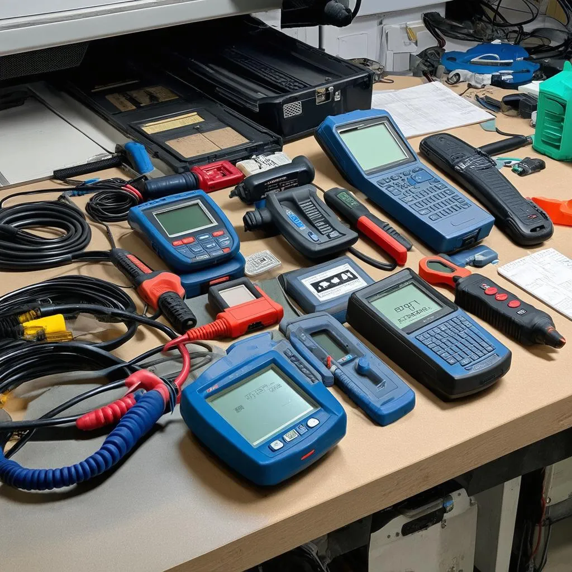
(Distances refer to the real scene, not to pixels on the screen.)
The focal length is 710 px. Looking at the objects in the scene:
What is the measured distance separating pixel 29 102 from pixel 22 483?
1042mm

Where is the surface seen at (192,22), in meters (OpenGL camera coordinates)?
(-0.19, 0.53, -1.44)

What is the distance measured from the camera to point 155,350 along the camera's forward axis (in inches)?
33.4

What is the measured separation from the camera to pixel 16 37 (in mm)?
1209

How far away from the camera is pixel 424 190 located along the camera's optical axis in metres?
1.11

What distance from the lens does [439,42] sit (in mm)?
1907

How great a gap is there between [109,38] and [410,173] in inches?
30.1

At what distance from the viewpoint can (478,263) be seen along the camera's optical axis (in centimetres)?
102

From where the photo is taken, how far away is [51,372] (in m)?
0.83

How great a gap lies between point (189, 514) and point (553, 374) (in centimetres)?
45

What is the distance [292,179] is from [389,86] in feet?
1.95

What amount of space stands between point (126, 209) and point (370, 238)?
0.39 m

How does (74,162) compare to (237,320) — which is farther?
(74,162)

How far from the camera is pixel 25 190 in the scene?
47.7 inches

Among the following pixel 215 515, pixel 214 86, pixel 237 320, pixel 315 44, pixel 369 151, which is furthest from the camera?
pixel 315 44

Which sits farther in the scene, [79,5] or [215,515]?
[79,5]

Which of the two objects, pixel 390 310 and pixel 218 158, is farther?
pixel 218 158

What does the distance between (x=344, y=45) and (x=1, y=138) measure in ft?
3.23

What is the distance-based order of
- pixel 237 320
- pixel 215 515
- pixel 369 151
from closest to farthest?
1. pixel 215 515
2. pixel 237 320
3. pixel 369 151

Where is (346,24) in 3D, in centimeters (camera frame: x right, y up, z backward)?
(12, 54, -148)

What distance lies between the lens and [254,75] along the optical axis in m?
1.43

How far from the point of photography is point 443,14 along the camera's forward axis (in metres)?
2.01

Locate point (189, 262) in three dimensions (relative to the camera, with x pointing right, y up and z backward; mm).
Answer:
(-128, 31, -951)
